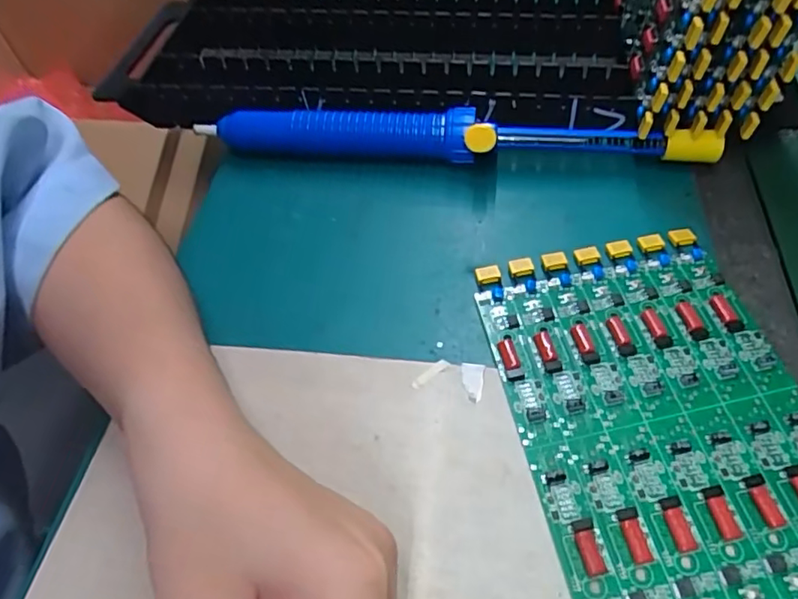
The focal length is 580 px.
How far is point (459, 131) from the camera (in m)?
0.343
